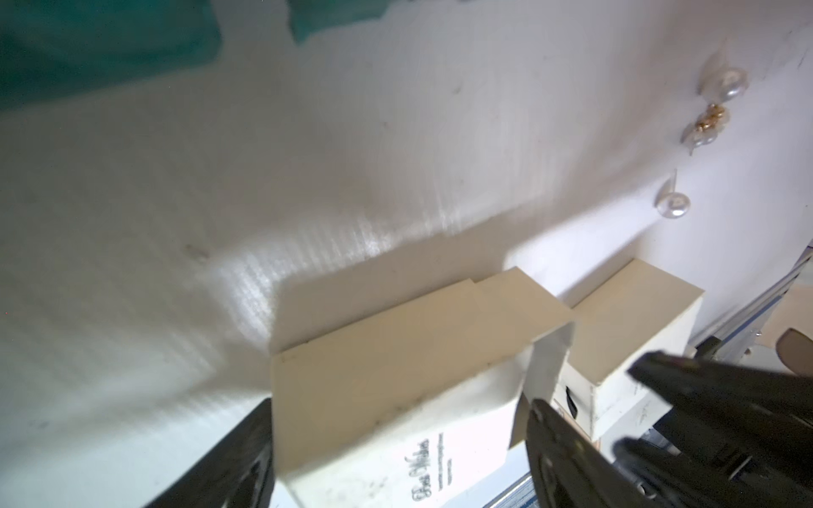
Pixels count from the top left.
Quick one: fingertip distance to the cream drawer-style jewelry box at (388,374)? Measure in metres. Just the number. 0.018
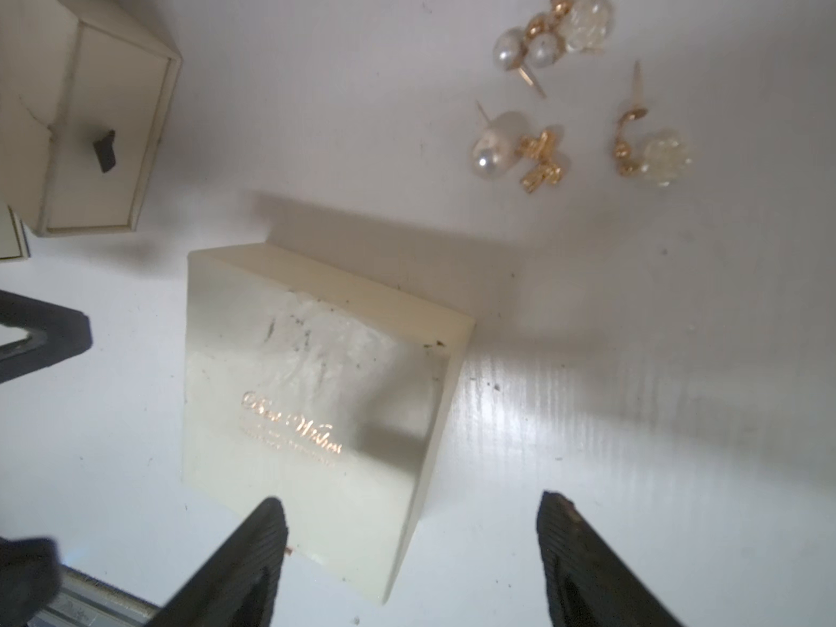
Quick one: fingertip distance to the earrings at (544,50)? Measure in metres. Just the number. 0.127
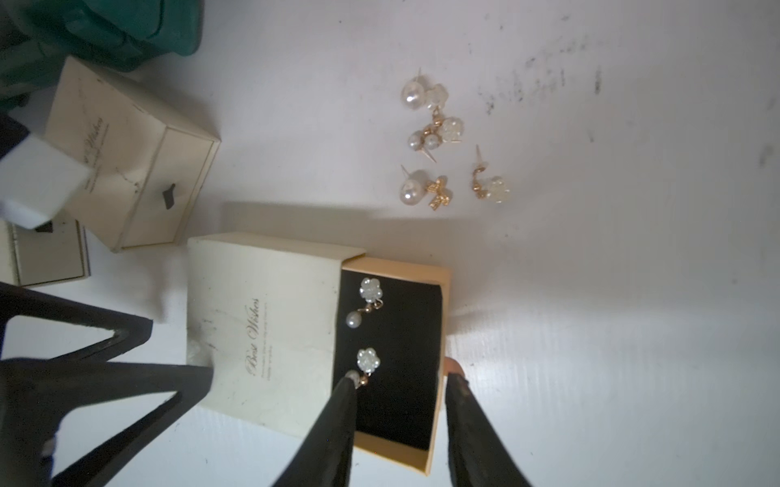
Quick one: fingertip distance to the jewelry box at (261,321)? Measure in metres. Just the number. 0.085
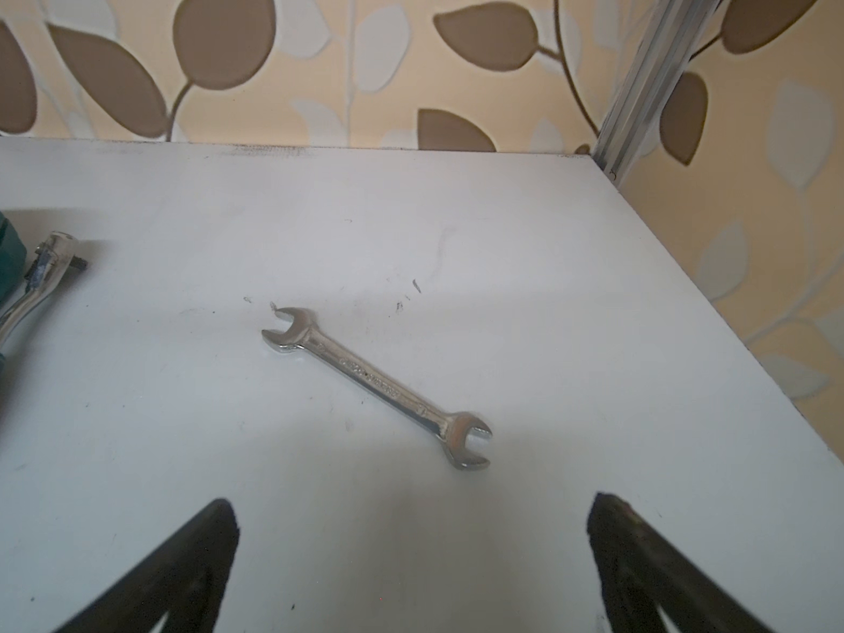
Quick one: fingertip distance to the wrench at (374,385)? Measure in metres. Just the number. 0.107
